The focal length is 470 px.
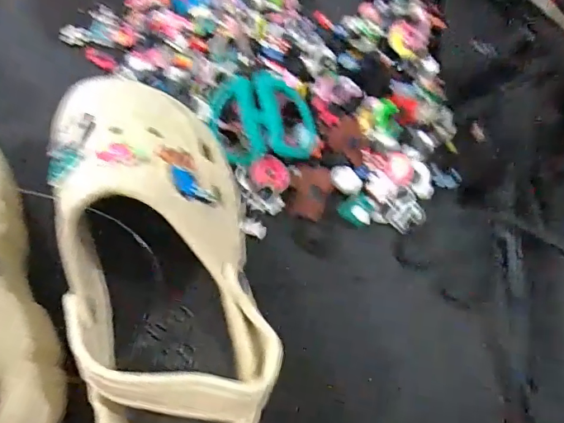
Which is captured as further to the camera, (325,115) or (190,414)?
(325,115)

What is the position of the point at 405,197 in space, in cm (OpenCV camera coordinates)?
(10.1, -1.2, 39.0)

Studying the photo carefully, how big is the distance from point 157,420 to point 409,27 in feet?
1.314

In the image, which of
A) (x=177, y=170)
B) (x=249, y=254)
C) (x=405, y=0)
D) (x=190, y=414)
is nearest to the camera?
(x=190, y=414)

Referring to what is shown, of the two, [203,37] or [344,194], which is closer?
[344,194]

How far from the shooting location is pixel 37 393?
0.830 feet

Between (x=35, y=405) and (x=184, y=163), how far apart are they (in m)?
0.157

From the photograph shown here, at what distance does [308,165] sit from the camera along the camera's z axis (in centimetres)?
38.9

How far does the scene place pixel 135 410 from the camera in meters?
0.242

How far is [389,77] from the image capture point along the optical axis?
43.3 cm

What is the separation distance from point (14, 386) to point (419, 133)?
35.1cm

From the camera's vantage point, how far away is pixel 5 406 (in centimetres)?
23.4

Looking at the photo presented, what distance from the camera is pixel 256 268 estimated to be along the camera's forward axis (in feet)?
1.200

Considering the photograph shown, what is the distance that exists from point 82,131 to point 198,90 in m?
0.141

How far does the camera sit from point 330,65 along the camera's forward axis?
16.95 inches

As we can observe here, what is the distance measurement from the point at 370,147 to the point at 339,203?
0.061 metres

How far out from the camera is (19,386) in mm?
242

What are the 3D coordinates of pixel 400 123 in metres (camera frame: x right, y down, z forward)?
(0.105, -0.078, 0.419)

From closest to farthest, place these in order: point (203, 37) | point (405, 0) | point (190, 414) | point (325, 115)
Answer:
point (190, 414) → point (325, 115) → point (203, 37) → point (405, 0)

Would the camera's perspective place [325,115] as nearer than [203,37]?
Yes

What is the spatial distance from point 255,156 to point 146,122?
0.347ft

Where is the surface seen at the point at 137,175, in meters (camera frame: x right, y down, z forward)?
(-0.080, -0.020, 0.259)

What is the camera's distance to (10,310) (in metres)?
0.248
